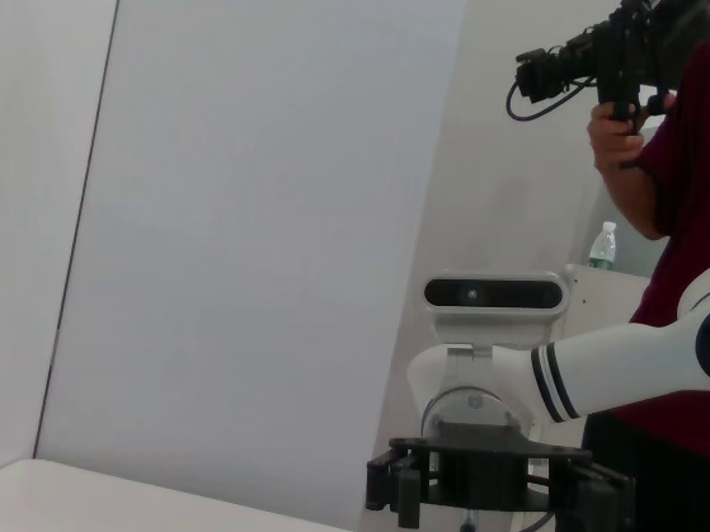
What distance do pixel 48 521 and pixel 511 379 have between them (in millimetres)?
457

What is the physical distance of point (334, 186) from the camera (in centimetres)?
93.8

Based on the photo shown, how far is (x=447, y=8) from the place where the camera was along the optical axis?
3.079ft

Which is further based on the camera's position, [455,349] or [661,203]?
[661,203]

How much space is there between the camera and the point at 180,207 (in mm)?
933

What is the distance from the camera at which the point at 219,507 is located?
0.86 meters

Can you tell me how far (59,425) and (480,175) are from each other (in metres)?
1.39

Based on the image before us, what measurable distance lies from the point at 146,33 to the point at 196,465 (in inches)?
20.38

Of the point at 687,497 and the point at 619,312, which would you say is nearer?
the point at 687,497

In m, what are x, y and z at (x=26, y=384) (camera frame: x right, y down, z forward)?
(-0.370, 0.133, 0.873)

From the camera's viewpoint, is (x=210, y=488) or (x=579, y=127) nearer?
(x=210, y=488)

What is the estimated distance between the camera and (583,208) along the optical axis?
232.5 centimetres

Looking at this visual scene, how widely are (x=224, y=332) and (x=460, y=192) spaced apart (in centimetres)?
123.1

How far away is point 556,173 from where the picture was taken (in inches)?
81.32

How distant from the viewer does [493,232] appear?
206.8 centimetres

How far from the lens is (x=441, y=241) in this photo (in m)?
2.05

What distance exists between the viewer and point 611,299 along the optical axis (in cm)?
206.4

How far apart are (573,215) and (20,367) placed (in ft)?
5.17

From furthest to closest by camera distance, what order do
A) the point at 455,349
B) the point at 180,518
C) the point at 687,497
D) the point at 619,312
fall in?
the point at 619,312 → the point at 687,497 → the point at 180,518 → the point at 455,349

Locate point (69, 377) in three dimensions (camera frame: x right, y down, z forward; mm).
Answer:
(-340, 133, 922)

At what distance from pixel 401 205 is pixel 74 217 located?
1.283 ft

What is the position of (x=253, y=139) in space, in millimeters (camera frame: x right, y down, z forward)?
(-122, -153, 935)

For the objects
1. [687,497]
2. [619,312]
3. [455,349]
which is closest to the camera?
[455,349]
